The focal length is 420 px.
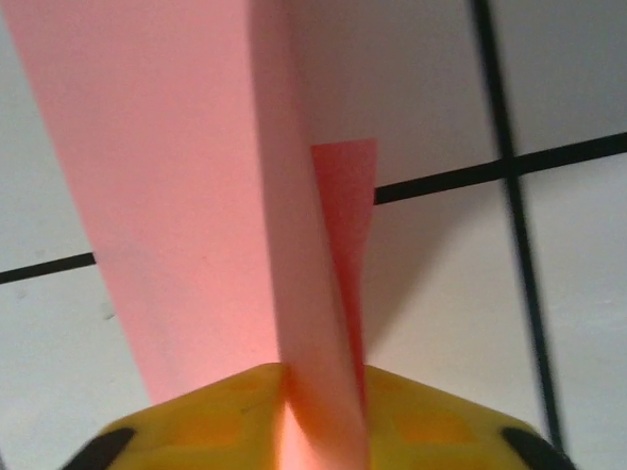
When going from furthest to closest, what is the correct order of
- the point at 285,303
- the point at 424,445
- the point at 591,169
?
the point at 285,303 → the point at 591,169 → the point at 424,445

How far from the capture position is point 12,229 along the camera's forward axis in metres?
0.133

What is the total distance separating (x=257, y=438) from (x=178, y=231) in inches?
2.60

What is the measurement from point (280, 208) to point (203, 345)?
49 millimetres

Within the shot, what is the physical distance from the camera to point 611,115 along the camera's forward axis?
81 millimetres

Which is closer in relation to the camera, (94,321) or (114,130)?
(114,130)

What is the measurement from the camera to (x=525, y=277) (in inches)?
3.67

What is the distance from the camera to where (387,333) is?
0.106 m

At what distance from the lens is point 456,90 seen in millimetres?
87

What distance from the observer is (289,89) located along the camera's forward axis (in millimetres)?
95

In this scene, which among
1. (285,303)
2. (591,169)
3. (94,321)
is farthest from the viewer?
(94,321)

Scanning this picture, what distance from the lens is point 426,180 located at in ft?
0.307

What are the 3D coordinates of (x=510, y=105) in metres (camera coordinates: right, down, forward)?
(0.040, -0.026, 0.085)

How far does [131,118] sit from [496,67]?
88 millimetres

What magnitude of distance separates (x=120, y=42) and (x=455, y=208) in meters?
0.091

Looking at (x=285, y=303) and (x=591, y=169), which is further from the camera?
(x=285, y=303)

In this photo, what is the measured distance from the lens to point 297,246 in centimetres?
10.1

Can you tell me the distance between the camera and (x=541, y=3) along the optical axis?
79 millimetres

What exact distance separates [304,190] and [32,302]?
10.7 centimetres

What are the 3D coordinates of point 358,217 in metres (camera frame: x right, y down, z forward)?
(0.010, -0.004, 0.095)

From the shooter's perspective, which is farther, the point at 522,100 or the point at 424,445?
the point at 522,100

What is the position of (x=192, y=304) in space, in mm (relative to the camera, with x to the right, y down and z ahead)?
(-34, 20, 118)
